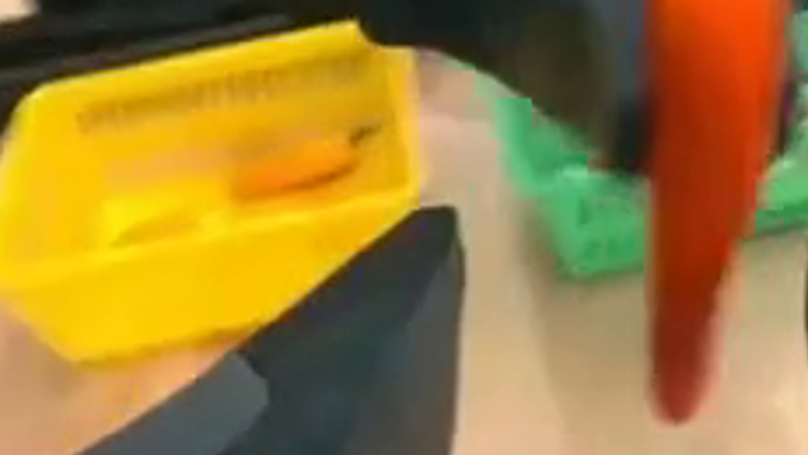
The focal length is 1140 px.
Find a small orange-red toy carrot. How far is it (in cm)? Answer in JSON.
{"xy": [722, 5], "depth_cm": 9.3}
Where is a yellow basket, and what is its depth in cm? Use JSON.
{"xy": [162, 180], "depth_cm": 47.3}
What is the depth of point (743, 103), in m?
0.10
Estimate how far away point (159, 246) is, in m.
0.37
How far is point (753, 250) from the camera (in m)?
0.41
